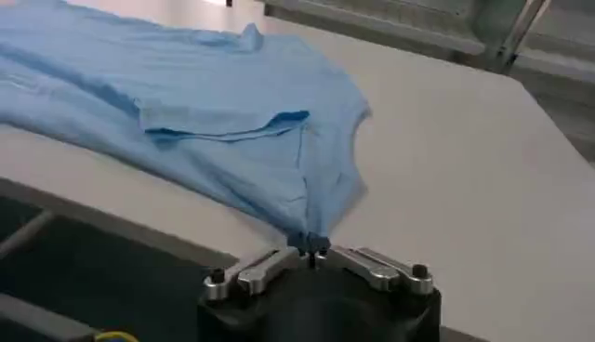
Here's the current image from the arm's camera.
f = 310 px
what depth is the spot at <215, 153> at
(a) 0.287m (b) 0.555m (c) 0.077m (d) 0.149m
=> a
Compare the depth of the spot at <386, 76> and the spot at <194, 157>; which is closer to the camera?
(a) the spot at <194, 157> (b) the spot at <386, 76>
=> a
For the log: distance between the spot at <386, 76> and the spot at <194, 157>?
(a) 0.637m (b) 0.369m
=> b
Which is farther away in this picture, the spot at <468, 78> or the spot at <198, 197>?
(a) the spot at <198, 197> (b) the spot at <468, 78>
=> b
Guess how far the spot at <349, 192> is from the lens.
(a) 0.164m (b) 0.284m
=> b
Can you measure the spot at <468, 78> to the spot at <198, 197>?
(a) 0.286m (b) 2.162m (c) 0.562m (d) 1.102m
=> c
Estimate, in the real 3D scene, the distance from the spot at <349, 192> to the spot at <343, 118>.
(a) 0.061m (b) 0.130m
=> b
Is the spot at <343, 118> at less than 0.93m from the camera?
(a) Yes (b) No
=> a
